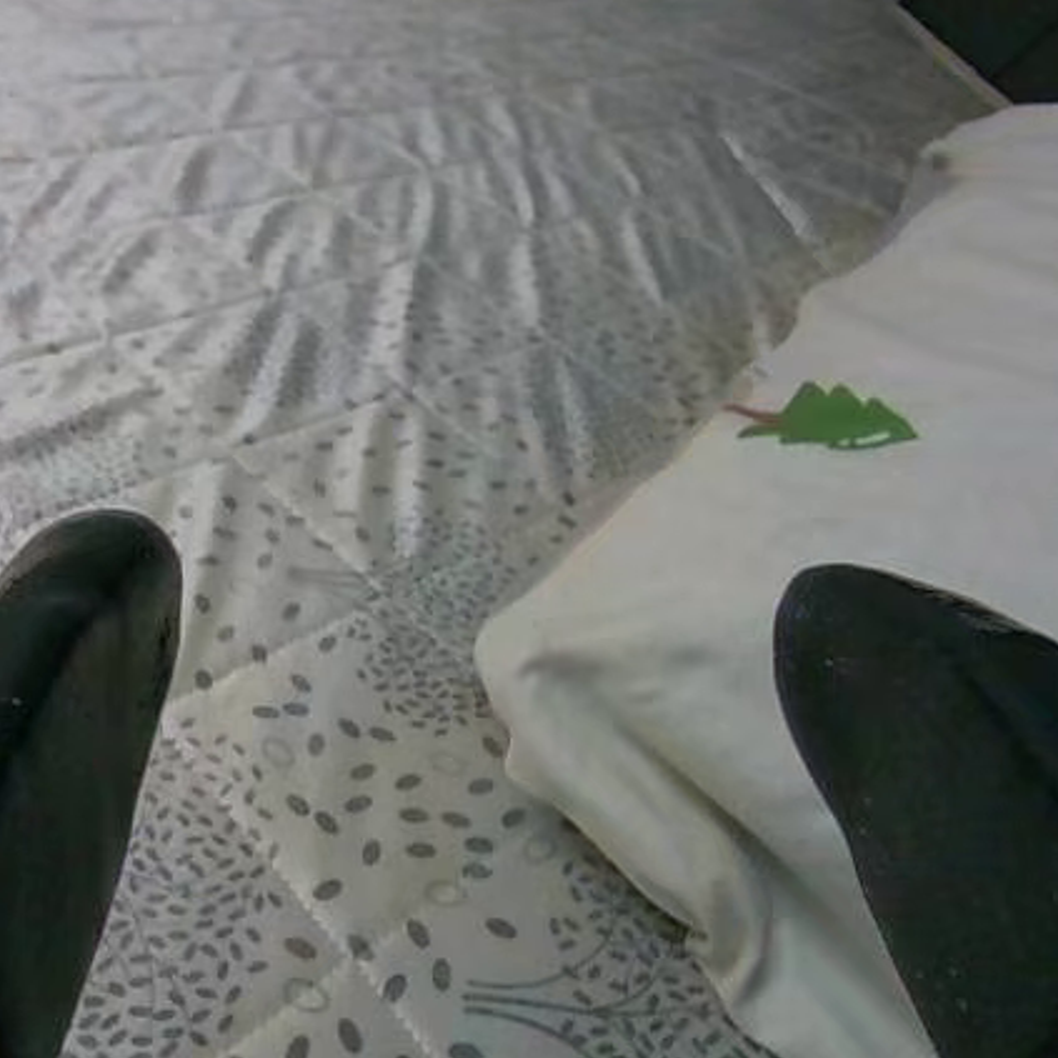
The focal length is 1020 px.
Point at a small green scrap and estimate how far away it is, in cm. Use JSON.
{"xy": [831, 418], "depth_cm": 30.3}
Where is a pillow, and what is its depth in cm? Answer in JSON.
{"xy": [1026, 328], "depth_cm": 31.8}
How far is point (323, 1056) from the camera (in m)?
0.257
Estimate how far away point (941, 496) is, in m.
0.271
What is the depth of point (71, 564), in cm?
8.6
